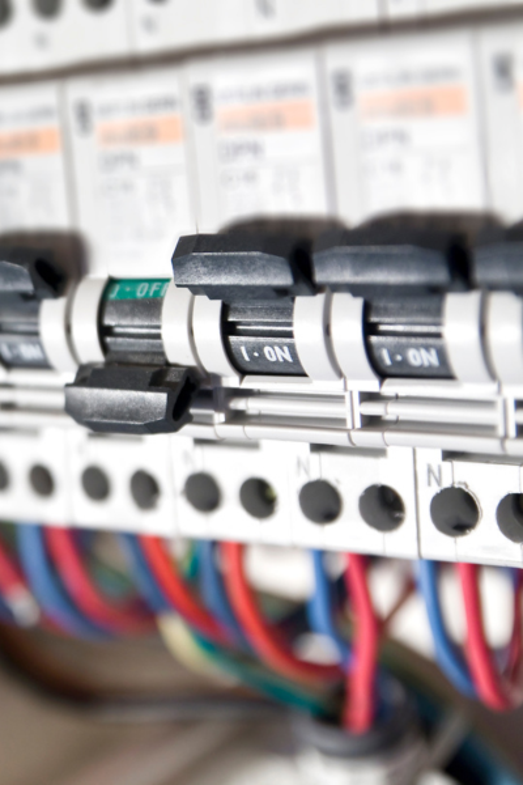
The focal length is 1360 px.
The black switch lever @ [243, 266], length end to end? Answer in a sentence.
It comes to about 1.7 centimeters.
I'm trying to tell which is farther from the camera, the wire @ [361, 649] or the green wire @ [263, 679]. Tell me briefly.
the green wire
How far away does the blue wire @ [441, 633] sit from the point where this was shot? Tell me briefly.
Roughly 19.2 centimeters from the viewpoint.
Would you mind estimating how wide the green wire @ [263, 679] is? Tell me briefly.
0.4 centimeters wide.
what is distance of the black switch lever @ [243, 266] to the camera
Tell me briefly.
Approximately 16.6 centimeters.
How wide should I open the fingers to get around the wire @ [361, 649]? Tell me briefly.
Approximately 0.3 centimeters.
